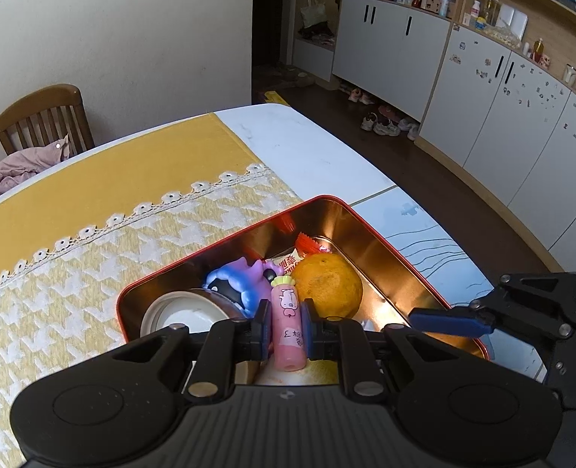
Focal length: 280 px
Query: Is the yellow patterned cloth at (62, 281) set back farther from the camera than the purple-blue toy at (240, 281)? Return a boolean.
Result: true
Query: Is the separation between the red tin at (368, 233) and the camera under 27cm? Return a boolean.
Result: true
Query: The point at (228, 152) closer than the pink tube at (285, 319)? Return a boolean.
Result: false
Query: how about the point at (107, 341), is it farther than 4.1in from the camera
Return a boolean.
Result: true
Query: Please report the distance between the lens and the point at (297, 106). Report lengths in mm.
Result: That's 2064mm.
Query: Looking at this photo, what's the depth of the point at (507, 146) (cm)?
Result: Maybe 122.2cm.
